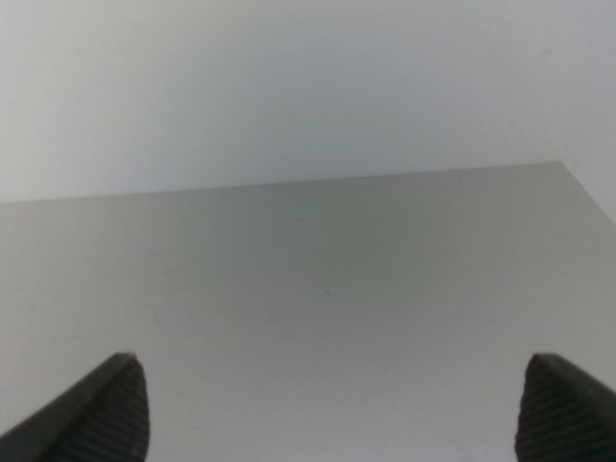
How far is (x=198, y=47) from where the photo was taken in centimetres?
60.1

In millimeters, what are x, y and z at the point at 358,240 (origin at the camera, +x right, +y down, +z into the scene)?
(44, 8, 543)

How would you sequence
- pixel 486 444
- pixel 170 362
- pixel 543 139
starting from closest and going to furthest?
pixel 486 444, pixel 170 362, pixel 543 139

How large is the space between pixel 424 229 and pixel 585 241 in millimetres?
130

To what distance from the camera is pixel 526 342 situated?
0.406 meters

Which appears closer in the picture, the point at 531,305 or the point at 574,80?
the point at 531,305

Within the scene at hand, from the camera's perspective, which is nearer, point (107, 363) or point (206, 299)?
point (107, 363)

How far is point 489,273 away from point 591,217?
13.4 cm

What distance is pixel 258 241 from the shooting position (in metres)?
0.555

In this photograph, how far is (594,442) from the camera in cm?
9.2

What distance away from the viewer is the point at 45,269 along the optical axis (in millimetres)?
537

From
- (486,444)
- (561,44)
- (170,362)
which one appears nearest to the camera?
(486,444)

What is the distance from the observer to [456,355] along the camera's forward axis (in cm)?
40.0

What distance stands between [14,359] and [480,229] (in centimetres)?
38.2

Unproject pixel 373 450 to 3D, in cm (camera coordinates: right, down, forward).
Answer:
(3.6, 11.9, 33.9)

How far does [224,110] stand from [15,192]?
0.257 metres

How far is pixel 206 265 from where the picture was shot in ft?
1.726

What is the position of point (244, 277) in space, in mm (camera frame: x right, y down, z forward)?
(-51, 38, 504)

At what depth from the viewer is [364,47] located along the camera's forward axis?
1.964 ft

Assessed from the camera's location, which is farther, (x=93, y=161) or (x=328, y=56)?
(x=93, y=161)

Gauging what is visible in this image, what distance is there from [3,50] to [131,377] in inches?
23.74

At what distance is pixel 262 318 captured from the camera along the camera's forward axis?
1.482 ft
